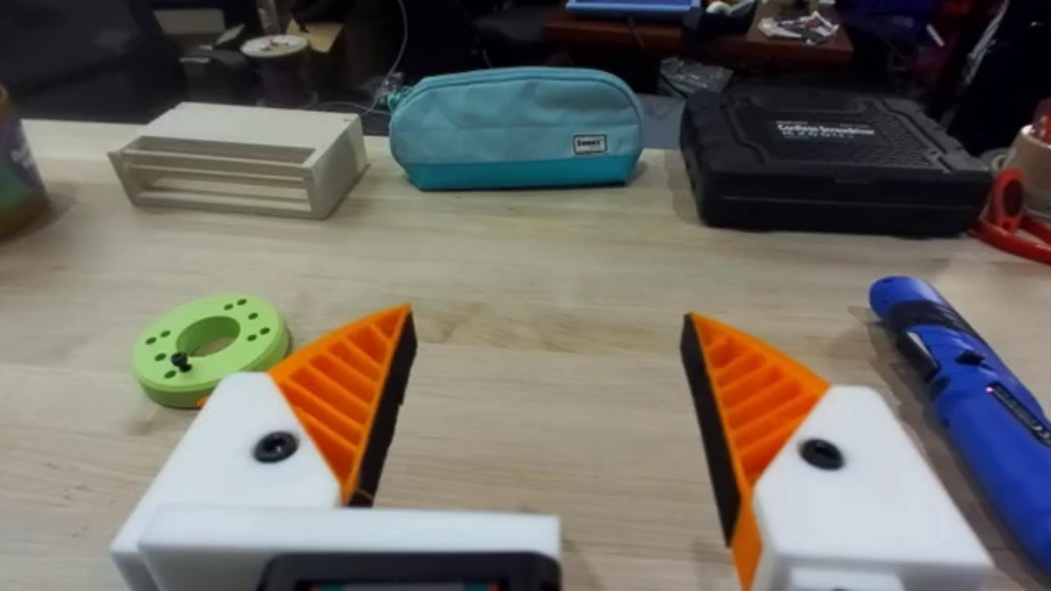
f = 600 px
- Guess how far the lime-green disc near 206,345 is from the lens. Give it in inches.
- Close to 15.7 inches.
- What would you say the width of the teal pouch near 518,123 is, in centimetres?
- My estimate is 10.7 centimetres.
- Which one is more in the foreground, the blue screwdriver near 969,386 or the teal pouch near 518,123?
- The blue screwdriver is in front.
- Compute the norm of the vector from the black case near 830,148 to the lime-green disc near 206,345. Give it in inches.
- About 19.8 inches, straight-line.
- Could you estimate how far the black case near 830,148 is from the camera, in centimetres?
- 50.4 centimetres.
